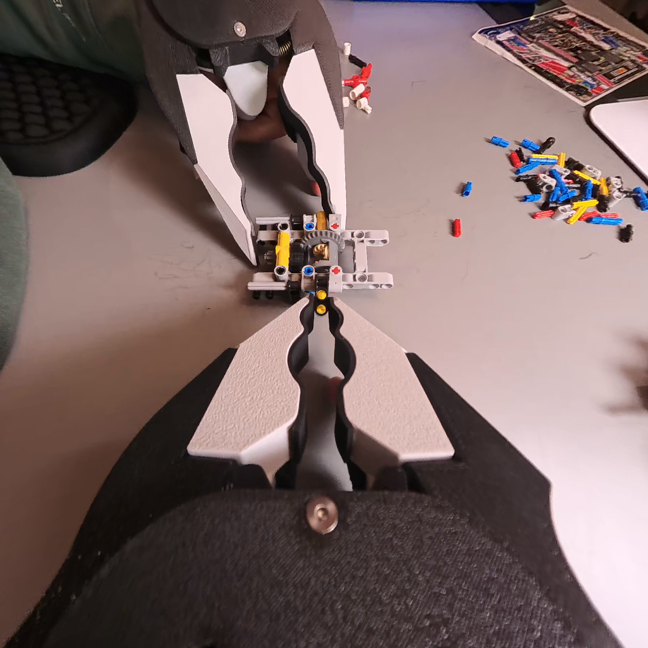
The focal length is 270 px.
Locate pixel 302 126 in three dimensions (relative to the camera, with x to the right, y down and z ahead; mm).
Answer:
(-13, -117, 161)

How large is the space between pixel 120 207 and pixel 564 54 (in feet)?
1.699

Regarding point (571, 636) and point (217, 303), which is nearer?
point (571, 636)

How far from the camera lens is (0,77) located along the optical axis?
0.227 meters

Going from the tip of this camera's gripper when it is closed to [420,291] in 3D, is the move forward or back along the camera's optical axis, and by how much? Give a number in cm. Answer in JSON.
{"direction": "forward", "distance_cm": 3.3}

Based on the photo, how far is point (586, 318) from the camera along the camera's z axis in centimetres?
18.3

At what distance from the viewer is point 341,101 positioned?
16.0 cm

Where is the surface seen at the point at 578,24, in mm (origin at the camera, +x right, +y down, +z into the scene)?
(341, -401, 364)

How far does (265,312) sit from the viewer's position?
0.174 m

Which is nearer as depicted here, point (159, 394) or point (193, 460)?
point (193, 460)

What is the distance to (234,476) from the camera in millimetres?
60

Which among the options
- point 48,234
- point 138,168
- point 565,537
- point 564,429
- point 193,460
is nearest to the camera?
point 193,460

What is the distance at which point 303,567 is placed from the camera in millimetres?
43

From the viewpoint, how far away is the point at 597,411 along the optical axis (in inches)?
6.23

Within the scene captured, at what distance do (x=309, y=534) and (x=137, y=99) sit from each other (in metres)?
0.366

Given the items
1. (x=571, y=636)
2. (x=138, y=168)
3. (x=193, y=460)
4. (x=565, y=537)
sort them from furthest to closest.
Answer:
(x=138, y=168) > (x=565, y=537) > (x=193, y=460) > (x=571, y=636)

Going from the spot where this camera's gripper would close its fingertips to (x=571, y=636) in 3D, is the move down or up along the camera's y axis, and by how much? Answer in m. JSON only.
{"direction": "down", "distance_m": 0.057}

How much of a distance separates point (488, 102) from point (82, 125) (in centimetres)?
37.2

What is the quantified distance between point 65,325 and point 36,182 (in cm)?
13.5

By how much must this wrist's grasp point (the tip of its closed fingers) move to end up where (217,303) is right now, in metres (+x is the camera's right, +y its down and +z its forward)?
(-0.068, 0.001, 0.022)

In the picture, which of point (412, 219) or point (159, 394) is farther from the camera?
point (412, 219)

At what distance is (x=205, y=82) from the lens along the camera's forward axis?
143 mm

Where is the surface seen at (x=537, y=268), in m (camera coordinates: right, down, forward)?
(0.156, -0.040, 0.198)

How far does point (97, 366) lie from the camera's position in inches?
6.11

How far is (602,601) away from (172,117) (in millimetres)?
313

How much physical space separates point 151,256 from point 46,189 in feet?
0.359

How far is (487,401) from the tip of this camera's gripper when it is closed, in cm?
11.2
